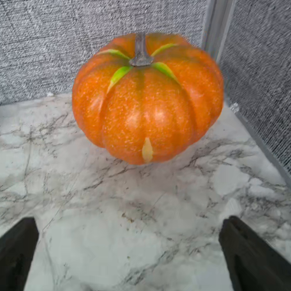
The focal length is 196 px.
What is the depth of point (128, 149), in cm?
23.8
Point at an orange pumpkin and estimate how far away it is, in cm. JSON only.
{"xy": [147, 100], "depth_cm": 22.3}
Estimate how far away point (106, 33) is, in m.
0.376
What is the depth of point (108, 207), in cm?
28.2
